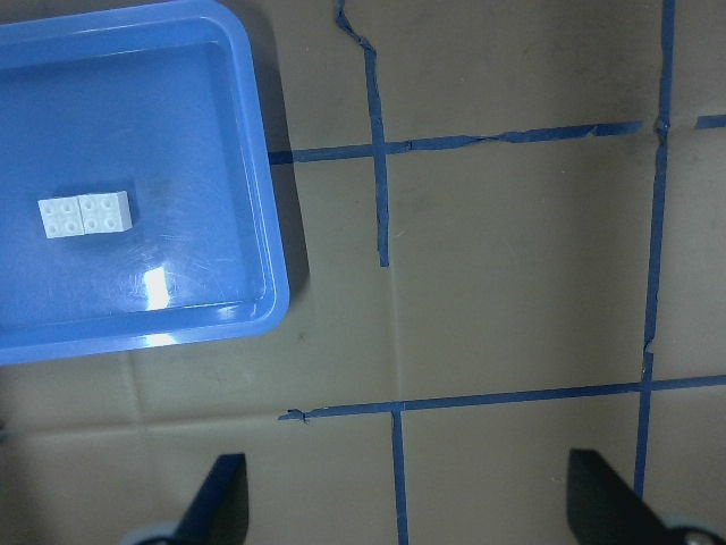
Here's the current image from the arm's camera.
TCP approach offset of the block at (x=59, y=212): 28.1 cm
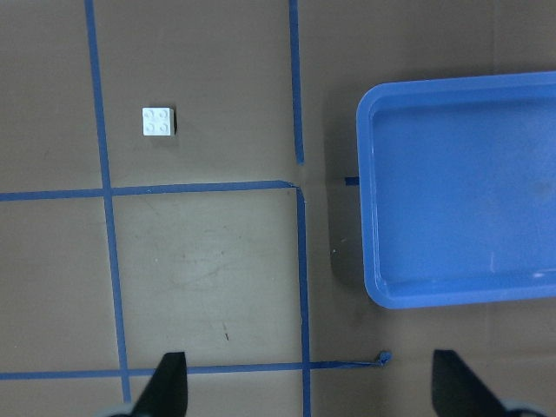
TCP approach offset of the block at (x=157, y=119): 32.7 cm
